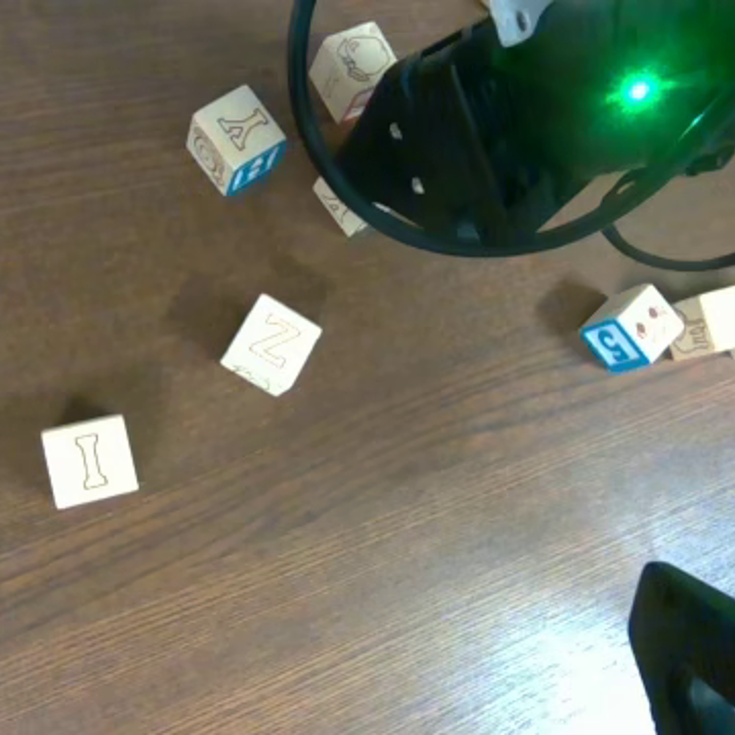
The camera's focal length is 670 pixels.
Q: how far in front of the tool tip is the plain-topped block @ (86,448), along the approach
A: 5.5in
Q: Does reaching the plain-topped block @ (86,448) mean moving the hand left or right?
A: left
Q: Does the TCP fall short of the blue-edged block @ (611,344) after 16in along its heading?
A: no
Q: Which way should the end effector shift to line up with the blue-edged block @ (611,344), left or right?
A: right
